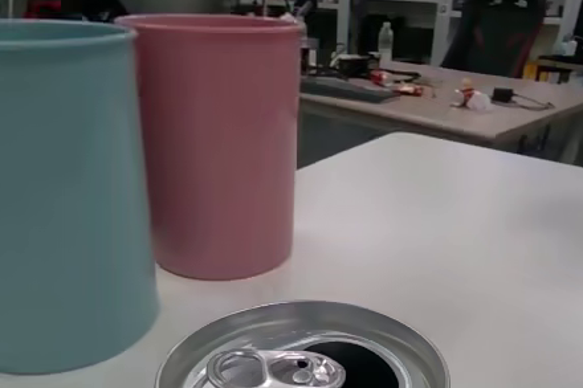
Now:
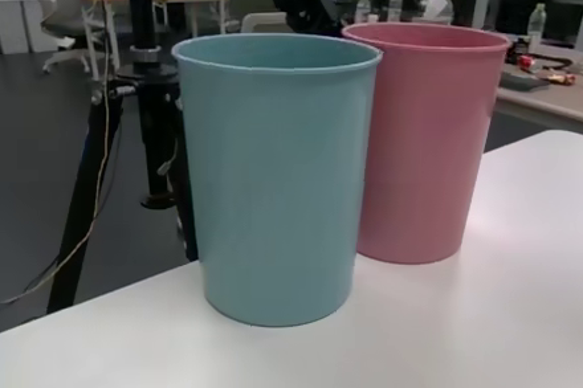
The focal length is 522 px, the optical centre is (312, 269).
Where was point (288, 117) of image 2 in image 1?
out of view
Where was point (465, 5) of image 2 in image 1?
[329, 32]
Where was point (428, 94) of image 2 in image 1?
[213, 83]
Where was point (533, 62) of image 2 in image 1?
[385, 77]
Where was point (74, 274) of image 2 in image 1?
out of view
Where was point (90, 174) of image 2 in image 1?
out of view
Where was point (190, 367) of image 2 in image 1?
out of view
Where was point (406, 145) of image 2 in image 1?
[199, 143]
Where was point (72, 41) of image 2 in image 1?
out of view
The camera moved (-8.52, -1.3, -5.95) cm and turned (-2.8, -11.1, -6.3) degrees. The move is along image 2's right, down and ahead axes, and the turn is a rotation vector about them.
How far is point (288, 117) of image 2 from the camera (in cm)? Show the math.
Match in image 1: out of view, so can't triangulate
Depth ≈ 36.1 cm
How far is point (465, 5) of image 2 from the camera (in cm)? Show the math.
Match in image 1: (329, 32)
Lens distortion: small
Without the rotation = (329, 32) rotated by (2.8, 11.1, 6.3) degrees = (463, 2)
Parallax in y = 2 − 5 = -3 px, too small to triangulate
Depth ≈ 704.1 cm
